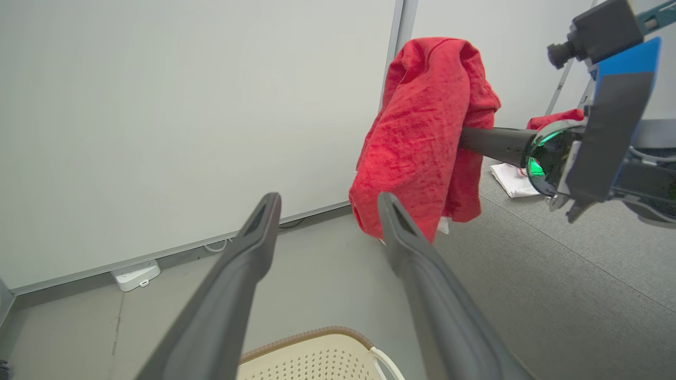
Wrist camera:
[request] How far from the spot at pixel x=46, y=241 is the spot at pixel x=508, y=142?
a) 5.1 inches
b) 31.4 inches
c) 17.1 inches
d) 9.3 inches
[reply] b)
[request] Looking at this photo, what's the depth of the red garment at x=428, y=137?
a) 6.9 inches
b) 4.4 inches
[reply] a)
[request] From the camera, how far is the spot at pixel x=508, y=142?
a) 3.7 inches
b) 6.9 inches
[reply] b)
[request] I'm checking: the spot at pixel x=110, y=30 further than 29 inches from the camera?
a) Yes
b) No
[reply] b)
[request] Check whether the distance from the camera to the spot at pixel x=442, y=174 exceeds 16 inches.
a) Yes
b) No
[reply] b)
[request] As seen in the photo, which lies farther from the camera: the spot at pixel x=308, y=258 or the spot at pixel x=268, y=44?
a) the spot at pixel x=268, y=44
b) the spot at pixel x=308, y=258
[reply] b)
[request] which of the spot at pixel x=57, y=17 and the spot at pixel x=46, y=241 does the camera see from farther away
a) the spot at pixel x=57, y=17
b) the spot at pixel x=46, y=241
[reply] b)
